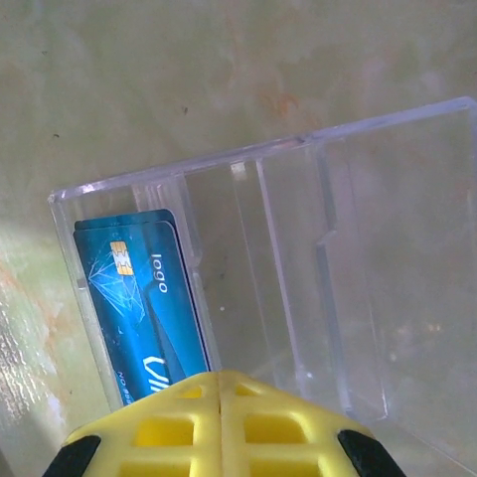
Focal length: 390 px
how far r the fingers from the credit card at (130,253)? 0.046 m
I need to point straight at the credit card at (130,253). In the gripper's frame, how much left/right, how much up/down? 0.025 m to the left, 0.021 m up
